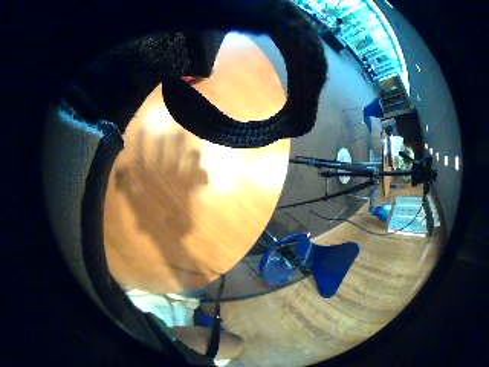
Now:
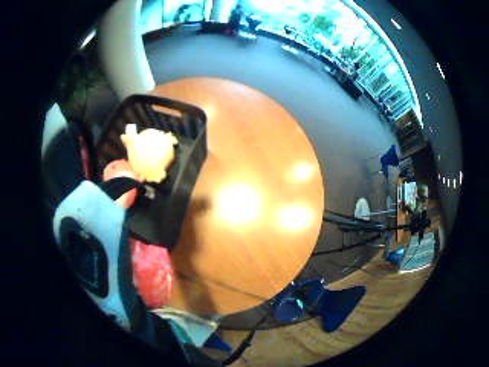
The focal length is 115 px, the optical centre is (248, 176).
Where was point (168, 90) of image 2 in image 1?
out of view
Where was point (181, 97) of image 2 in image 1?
out of view
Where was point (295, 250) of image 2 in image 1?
[251, 191]
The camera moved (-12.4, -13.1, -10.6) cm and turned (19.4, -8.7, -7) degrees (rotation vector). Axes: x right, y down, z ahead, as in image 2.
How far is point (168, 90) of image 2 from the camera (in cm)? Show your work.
Match in image 1: out of view, so can't triangulate
Depth by eye ≈ 39.2 cm
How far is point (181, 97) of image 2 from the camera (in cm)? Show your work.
Match in image 1: out of view, so can't triangulate
Depth by eye ≈ 39.0 cm
